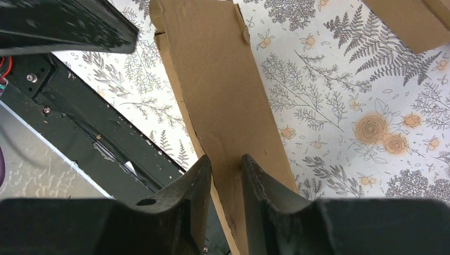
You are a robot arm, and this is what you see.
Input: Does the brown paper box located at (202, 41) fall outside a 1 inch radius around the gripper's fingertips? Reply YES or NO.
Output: YES
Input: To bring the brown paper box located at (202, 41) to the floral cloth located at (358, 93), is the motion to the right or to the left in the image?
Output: right
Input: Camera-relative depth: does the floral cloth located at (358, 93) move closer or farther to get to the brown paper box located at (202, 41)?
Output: closer
